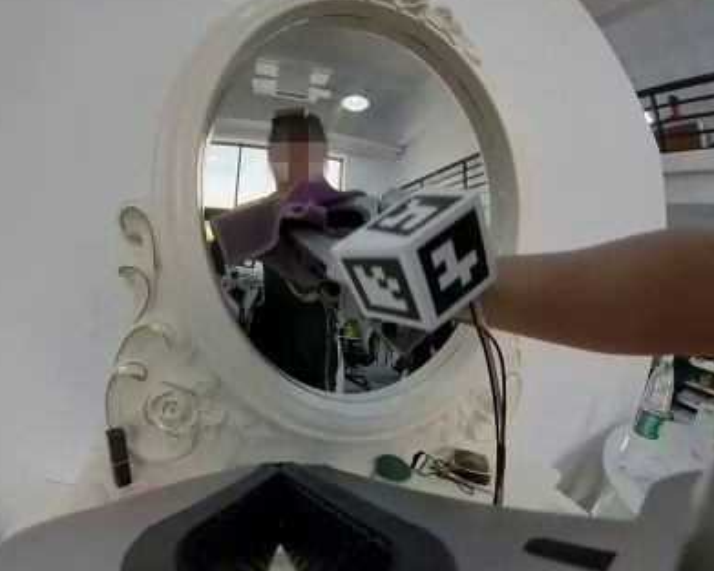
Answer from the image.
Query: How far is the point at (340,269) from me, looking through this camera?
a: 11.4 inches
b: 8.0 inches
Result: b
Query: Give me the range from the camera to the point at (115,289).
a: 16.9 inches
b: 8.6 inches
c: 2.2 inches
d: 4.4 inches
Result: b
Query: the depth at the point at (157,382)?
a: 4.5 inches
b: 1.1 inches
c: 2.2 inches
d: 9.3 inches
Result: d
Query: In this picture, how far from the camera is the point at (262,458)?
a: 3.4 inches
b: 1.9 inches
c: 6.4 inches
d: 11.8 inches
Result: d
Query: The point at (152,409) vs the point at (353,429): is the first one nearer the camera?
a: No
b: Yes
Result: b
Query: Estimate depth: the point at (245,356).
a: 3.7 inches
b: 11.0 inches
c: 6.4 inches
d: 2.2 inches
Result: b
